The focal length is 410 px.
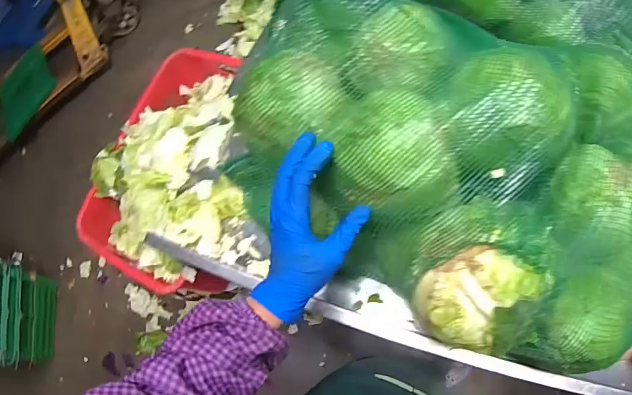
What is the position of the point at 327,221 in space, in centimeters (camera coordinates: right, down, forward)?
(1.3, 2.9, 50.4)

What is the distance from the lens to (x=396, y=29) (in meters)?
0.41

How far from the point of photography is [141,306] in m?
1.49

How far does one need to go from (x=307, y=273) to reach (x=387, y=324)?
23.9cm

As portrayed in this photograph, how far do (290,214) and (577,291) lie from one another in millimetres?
310

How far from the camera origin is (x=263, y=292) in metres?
0.41

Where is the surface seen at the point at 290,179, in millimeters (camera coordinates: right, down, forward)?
(-26, -17, 405)

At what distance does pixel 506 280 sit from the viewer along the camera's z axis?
332 mm

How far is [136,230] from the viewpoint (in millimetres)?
827

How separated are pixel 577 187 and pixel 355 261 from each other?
0.31 m

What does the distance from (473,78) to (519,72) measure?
0.162 ft

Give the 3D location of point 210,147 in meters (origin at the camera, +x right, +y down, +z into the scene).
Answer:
(-0.196, -0.093, 0.742)

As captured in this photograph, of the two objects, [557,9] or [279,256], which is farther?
[557,9]

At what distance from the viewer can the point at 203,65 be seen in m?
1.14

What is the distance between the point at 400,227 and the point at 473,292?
174mm

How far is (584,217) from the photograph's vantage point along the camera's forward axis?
0.35 metres

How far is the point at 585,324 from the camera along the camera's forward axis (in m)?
0.35

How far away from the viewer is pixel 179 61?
3.527 ft

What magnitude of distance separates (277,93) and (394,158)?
5.96 inches
